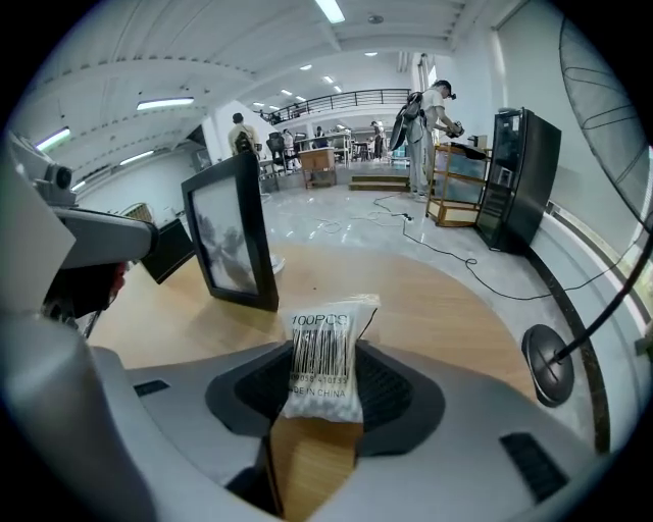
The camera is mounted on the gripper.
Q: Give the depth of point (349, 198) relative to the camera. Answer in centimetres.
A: It's 214.5 cm away.
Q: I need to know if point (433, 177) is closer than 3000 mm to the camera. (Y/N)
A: Y
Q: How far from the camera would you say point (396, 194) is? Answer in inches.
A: That's 84.1 in.
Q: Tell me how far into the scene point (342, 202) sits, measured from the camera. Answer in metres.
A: 1.999 m or so.
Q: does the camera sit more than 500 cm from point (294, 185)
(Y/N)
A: N
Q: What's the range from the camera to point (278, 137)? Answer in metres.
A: Estimated at 3.180 m.
